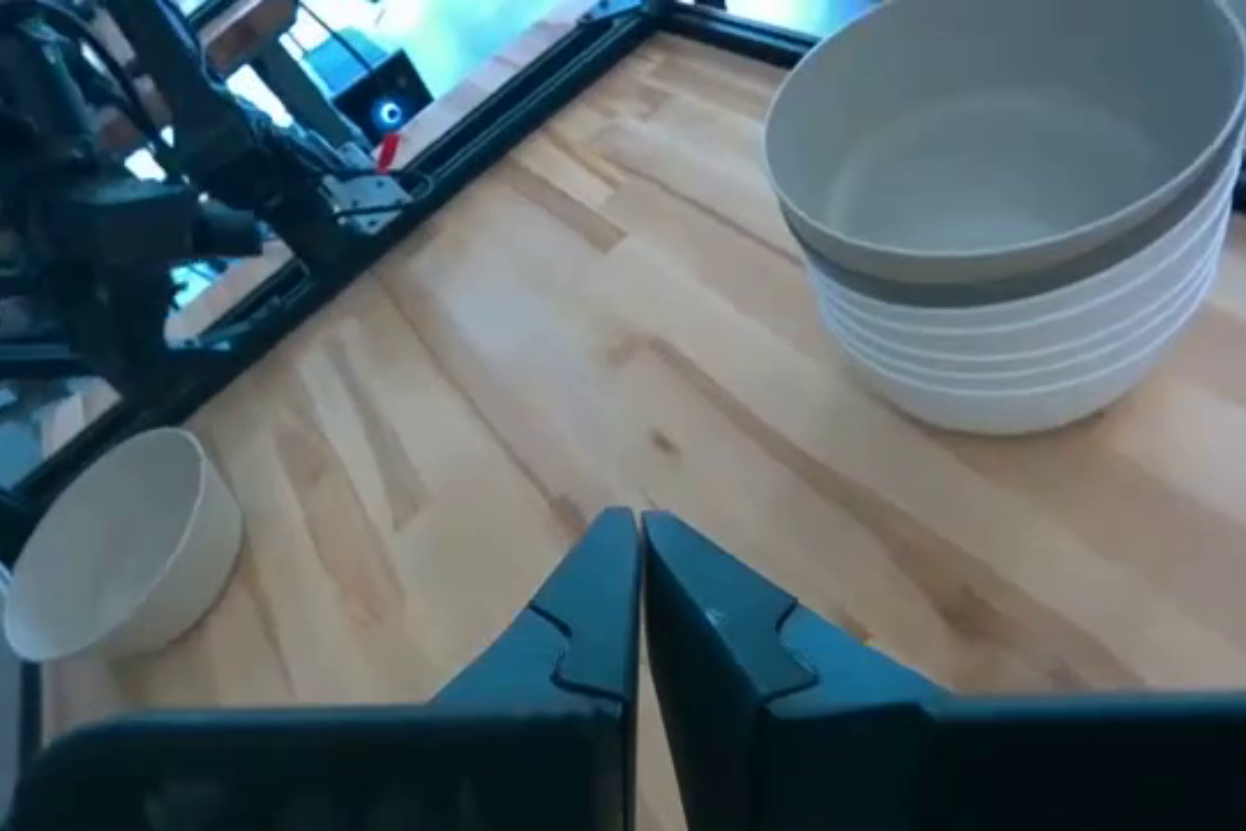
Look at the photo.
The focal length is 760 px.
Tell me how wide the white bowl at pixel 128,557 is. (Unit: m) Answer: 0.161 meters
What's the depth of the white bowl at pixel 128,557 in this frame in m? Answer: 0.567 meters
